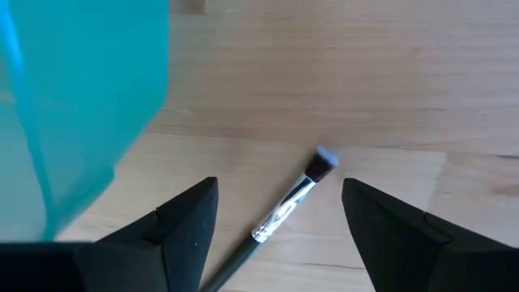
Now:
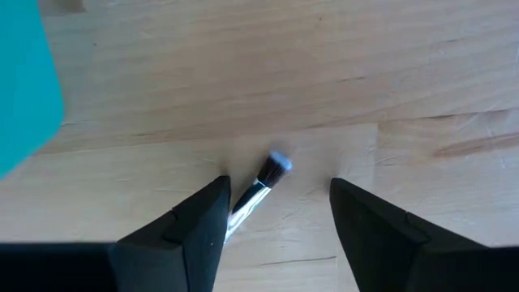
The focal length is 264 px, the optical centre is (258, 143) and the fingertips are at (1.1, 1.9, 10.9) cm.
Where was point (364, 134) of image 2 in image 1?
[431, 161]
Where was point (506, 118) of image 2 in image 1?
out of view
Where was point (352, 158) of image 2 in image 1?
[413, 182]
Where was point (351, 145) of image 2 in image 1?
[416, 169]
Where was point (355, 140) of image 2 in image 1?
[421, 165]
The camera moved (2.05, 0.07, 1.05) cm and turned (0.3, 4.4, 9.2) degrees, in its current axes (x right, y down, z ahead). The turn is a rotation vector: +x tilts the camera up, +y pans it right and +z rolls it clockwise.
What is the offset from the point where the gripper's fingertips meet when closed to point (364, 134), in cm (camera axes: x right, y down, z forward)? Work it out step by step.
In image 1: (431, 161)
Lens distortion: small
With the camera's turn undone = (431, 161) rotated by (-0.3, -4.4, -9.2) degrees = (404, 136)
Disparity in x = 404 - 364 = 40 px
Pixels from centre = 404 - 258 = 146 px
Depth = (focal length * move right - pixels from centre * move ahead) / disparity = (264 * 2.05 - 146 * 1.05) / 40 = (541.2 - 153.3) / 40 = 387.9 / 40 = 9.7 cm
Right of the camera = (x - centre x) * depth / focal length = (364 - 258) * 9.7 / 264 = 3.9 cm
Down from the camera = (y - centre y) * depth / focal length = (134 - 143) * 9.7 / 264 = -0.3 cm
Offset = (right, down, depth) - fingertips = (3.9, -0.3, 9.7) - (1.1, 1.9, 10.9) = (2.8, -2.2, -1.2) cm
Is that point where the fingertips would close? no
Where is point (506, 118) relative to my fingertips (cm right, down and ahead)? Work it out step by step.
In image 1: out of view, so can't triangulate
Depth by eye ~ 9.4 cm
Right of the camera = (x - centre x) * depth / focal length = (506 - 258) * 9.4 / 264 = 8.8 cm
Down from the camera = (y - centre y) * depth / focal length = (118 - 143) * 9.4 / 264 = -0.9 cm
Offset = (right, down, depth) - fingertips = (8.8, -0.9, 9.4) - (1.1, 1.9, 10.9) = (7.7, -2.8, -1.5) cm
Is that point where the fingertips would close? no
